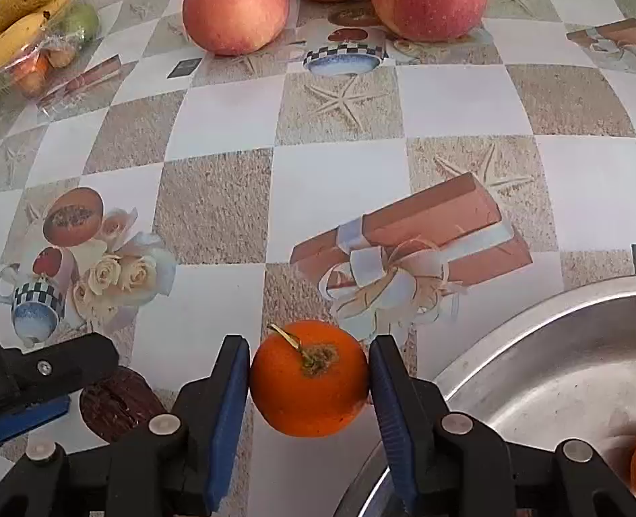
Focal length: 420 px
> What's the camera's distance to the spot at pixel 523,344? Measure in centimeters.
I'd say 12.1 centimeters.
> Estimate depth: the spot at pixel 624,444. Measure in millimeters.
It's 120 millimeters away.
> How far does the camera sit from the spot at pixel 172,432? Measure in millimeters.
It's about 75 millimeters away.
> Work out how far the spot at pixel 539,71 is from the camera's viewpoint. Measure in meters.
Approximately 0.192 meters.
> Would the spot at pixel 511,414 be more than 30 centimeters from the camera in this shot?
No.
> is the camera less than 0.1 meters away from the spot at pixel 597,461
Yes.
